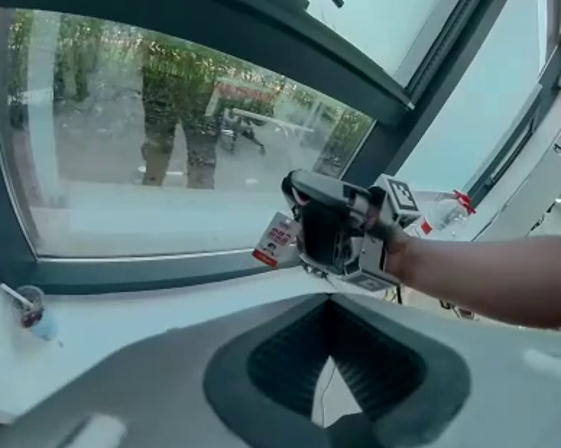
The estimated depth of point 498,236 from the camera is 72 inches.
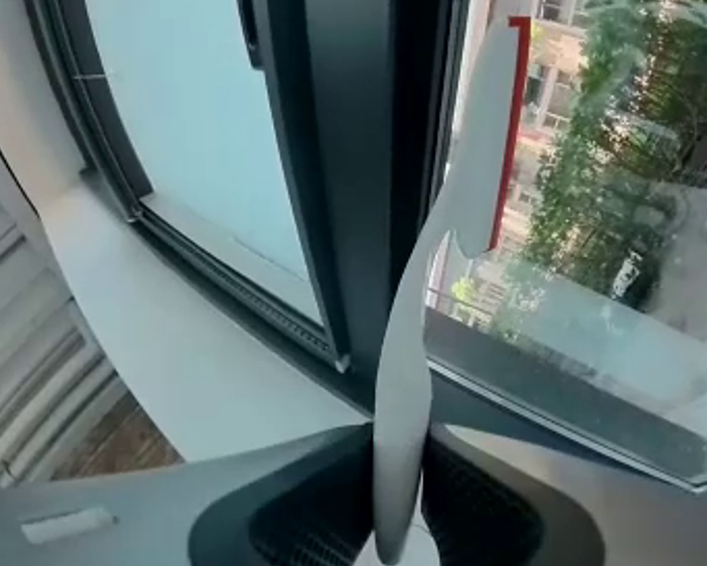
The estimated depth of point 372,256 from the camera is 12 inches.
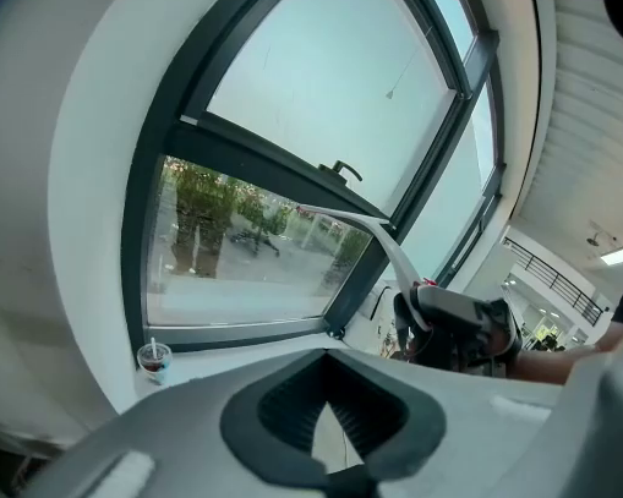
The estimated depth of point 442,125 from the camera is 26 inches.
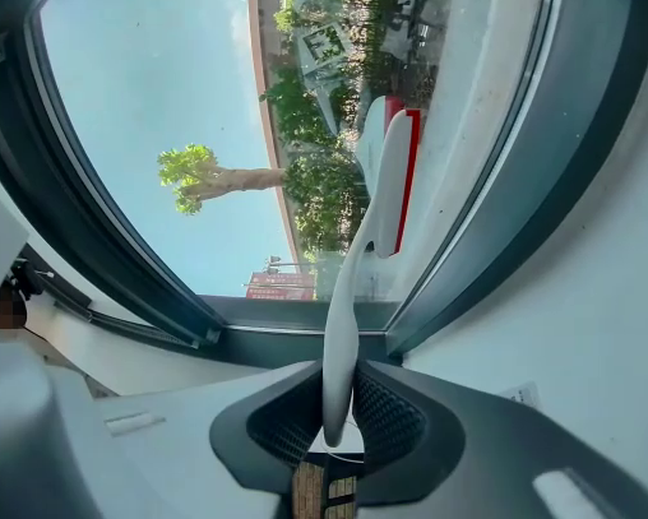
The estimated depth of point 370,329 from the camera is 24 inches.
